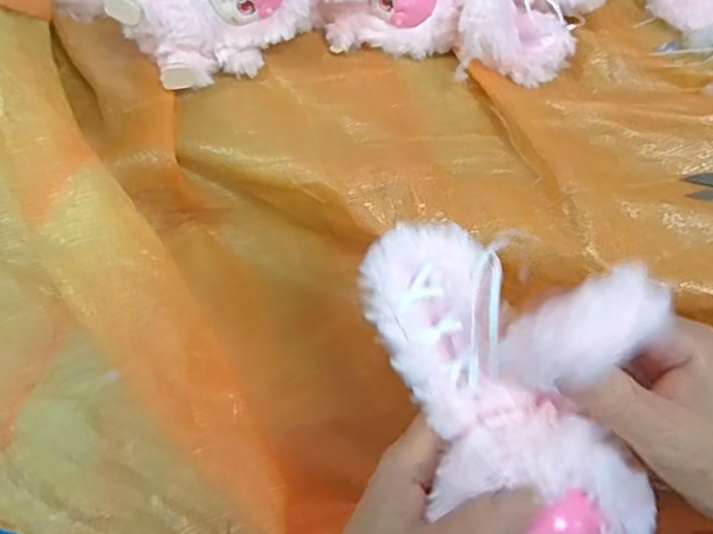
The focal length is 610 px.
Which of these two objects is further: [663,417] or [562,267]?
[562,267]

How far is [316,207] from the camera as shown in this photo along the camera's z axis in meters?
0.445

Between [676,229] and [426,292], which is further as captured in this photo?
[676,229]

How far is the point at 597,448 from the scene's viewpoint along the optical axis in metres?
0.268

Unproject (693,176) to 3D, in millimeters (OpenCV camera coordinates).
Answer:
(224, -62, 404)

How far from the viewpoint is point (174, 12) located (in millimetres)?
435

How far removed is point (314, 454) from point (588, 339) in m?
0.234

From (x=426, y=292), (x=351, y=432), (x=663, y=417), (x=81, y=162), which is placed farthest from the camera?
(x=351, y=432)

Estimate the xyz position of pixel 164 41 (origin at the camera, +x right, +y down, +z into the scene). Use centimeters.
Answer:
(-14.5, -17.1, 44.9)

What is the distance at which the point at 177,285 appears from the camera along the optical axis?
0.378 m

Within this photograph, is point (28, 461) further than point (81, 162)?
Yes

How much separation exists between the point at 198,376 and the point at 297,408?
0.284 ft

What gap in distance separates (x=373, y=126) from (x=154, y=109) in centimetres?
16.9

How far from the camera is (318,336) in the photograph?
1.526 feet

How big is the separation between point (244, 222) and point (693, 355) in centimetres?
36.0

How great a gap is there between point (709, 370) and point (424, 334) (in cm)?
11.7

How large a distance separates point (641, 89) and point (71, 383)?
1.479ft

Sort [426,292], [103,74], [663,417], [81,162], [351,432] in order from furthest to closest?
[103,74] → [351,432] → [81,162] → [426,292] → [663,417]

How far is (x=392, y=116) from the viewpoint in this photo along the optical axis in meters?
0.449

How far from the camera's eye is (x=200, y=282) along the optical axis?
0.465m

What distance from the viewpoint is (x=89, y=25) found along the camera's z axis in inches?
19.33

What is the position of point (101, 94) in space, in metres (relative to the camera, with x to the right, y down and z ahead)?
(-0.199, -0.135, 0.468)

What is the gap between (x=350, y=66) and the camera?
1.562 feet
